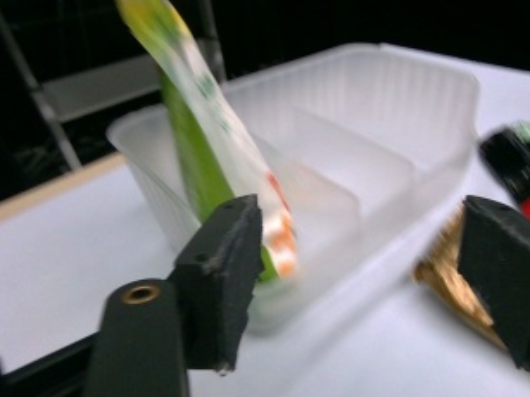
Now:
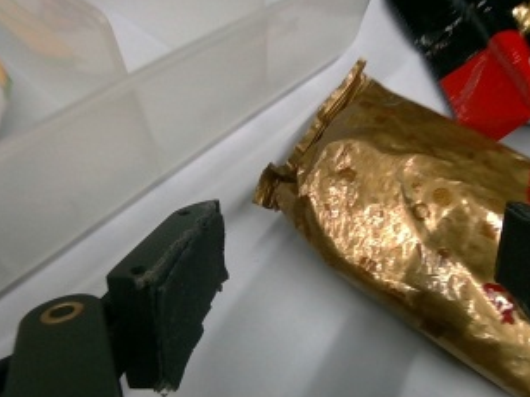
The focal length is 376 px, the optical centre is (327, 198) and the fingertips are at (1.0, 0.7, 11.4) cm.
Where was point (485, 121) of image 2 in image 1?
out of view
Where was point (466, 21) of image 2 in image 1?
out of view
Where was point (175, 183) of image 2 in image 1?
[364, 270]
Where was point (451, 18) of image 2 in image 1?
[523, 165]
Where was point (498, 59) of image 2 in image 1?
out of view
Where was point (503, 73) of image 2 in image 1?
out of view
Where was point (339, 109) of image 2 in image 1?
[454, 229]
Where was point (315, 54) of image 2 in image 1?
[437, 197]
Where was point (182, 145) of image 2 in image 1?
[371, 250]
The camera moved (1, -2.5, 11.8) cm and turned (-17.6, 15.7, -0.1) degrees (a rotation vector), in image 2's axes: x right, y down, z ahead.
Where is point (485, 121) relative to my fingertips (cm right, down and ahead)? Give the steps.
Same point in image 1: out of view, so can't triangulate
Depth by eye ≈ 16.5 cm
Right of the camera = (x − centre x) × depth ÷ focal length = (485 − 327) × 16.5 ÷ 376 = 6.9 cm
Down from the camera = (y − centre y) × depth ÷ focal length = (121 − 198) × 16.5 ÷ 376 = -3.4 cm
Offset = (right, down, depth) − fingertips = (6.9, -3.4, 16.5) − (1.0, 0.7, 11.4) = (5.9, -4.1, 5.1) cm
Would closing now pinch that exact spot? no
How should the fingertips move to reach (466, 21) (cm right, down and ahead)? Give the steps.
Same point in image 1: out of view, so can't triangulate
Depth by eye ≈ 19.5 cm
Right of the camera ≈ 7.3 cm
Down from the camera ≈ -9.3 cm
Offset = (right, down, depth) − fingertips = (7.3, -9.3, 19.5) − (1.0, 0.7, 11.4) = (6.3, -10.0, 8.1) cm
Would closing now pinch that exact spot? no
